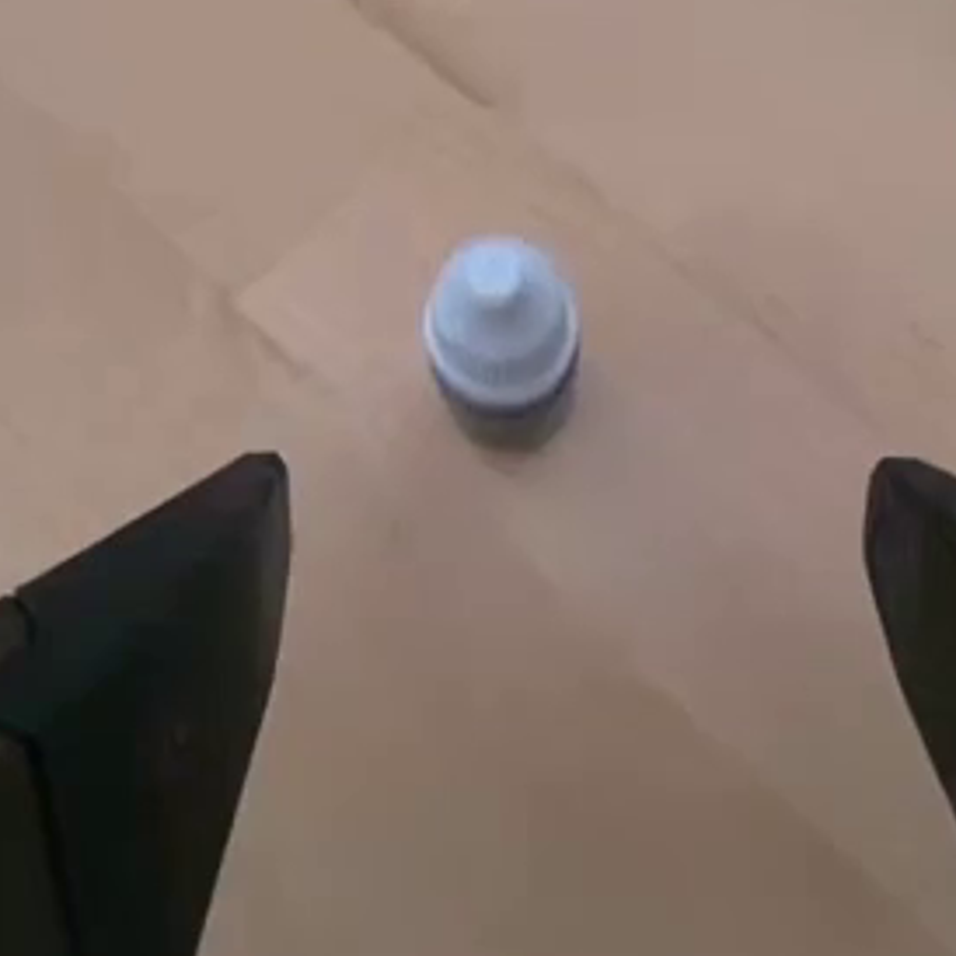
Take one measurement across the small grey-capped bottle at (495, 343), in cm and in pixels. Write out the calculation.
Actual size: about 1.8 cm
Opposite edges: (427, 343), (577, 343)
Apparent size = 577 - 427 = 150 px
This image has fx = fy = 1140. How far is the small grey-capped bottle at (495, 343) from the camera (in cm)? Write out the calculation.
Distance = focal length * actual size / apparent size = 1140 * 1.8 / 150 = 13.7 cm
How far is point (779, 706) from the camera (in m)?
0.148
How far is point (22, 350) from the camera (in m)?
0.170
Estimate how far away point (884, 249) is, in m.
0.164
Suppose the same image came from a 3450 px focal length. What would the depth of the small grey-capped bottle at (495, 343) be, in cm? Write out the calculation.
Distance = focal length * actual size / apparent size = 3450 * 1.8 / 150 = 41.4 cm
